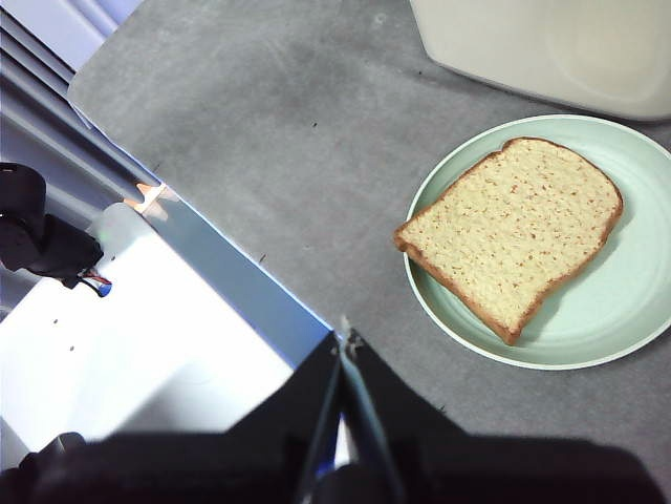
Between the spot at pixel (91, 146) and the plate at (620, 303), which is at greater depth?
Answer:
The spot at pixel (91, 146) is further away.
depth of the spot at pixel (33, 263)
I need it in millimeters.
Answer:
463 mm or so.
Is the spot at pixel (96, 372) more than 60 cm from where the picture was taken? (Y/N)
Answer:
N
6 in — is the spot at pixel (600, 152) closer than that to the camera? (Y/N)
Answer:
N
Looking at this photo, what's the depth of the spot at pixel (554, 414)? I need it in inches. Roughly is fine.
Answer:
About 12 in.
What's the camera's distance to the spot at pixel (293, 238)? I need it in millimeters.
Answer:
That's 449 mm.
